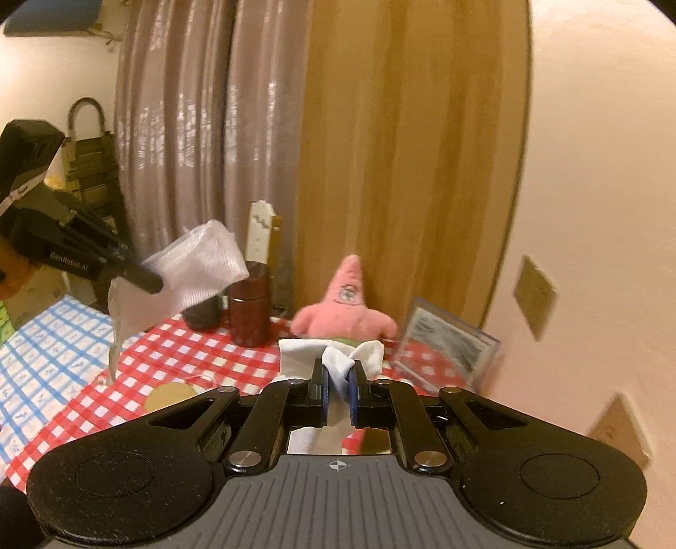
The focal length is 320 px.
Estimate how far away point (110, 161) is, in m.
1.813
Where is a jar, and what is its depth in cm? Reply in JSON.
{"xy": [249, 302], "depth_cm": 72.7}
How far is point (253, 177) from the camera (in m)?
1.670
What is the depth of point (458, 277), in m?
0.730
